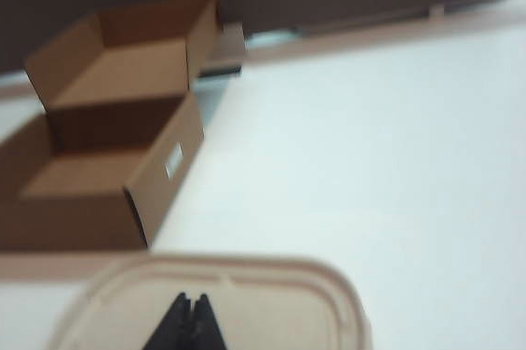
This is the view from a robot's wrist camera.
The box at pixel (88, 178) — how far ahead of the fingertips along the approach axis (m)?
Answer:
approximately 0.325 m
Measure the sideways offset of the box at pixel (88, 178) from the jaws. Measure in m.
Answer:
left by 0.161 m
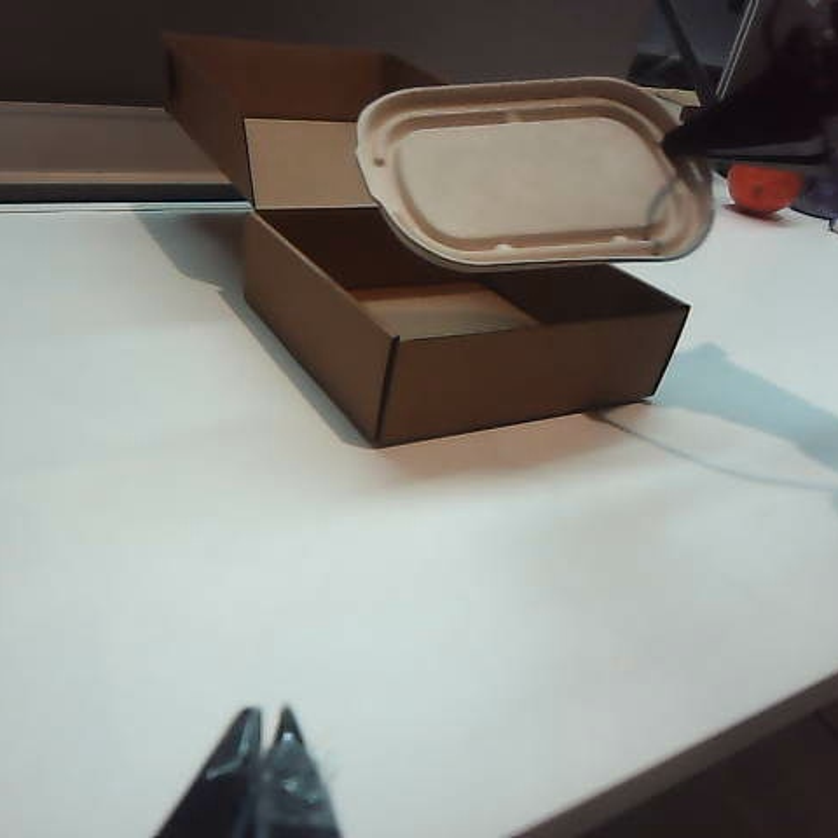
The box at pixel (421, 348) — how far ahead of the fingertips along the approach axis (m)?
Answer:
approximately 0.290 m
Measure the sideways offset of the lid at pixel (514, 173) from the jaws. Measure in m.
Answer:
right by 0.100 m
